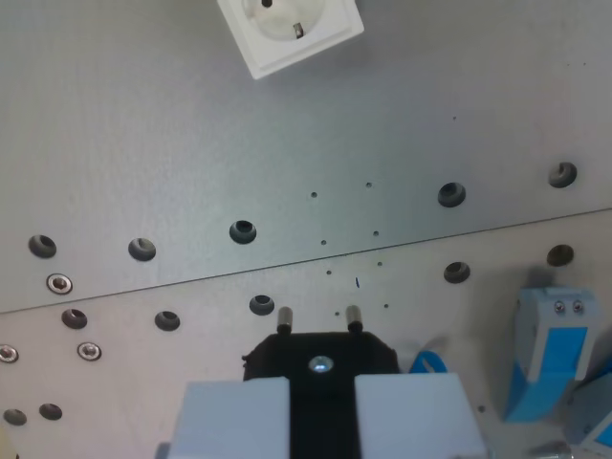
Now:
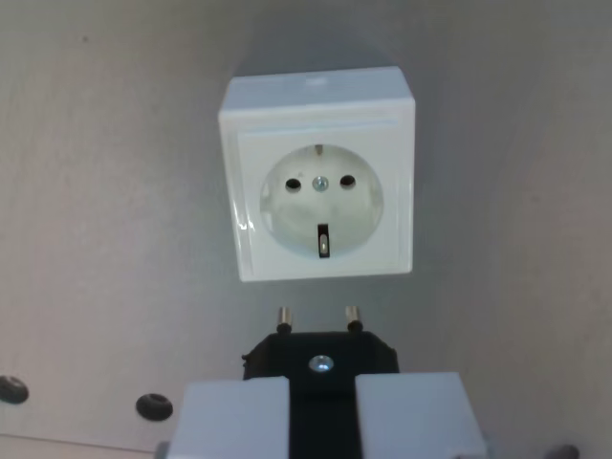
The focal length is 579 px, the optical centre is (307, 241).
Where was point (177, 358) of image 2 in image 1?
[243, 187]
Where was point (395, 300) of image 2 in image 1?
[380, 86]
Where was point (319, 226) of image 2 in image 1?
[294, 25]
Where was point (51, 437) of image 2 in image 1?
[179, 280]
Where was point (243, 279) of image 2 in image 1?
[253, 76]
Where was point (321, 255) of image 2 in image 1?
[298, 36]
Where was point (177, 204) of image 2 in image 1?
[203, 63]
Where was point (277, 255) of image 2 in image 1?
[269, 47]
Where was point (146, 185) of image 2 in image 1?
[179, 56]
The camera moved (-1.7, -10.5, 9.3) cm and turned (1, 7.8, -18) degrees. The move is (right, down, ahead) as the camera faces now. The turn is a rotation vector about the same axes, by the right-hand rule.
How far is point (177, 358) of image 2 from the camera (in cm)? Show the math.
Same point in image 1: (243, 187)
Lens distortion: small
Without the rotation = (243, 187) rotated by (-1, -7.8, 18) degrees = (182, 166)
Shift in y = 166 - 358 = -192 px
Pixels from centre = 166 - 241 = -75 px
Depth = (focal length * move down - pixels from centre * move ahead) / shift = (579 * (-10.5) - (-75) * 9.3) / (-192) = (-6079.5 - (-697.5)) / (-192) = -5382 / (-192) = 28.0 cm
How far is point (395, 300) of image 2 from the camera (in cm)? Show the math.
Same point in image 1: (380, 86)
Lens distortion: small
Without the rotation = (380, 86) rotated by (-1, -7.8, 18) degrees = (344, 116)
Shift in y = 116 - 300 = -184 px
Pixels from centre = 116 - 241 = -125 px
Depth = (focal length * move down - pixels from centre * move ahead) / shift = (579 * (-10.5) - (-125) * 9.3) / (-184) = (-6079.5 - (-1162.5)) / (-184) = -4917 / (-184) = 26.7 cm
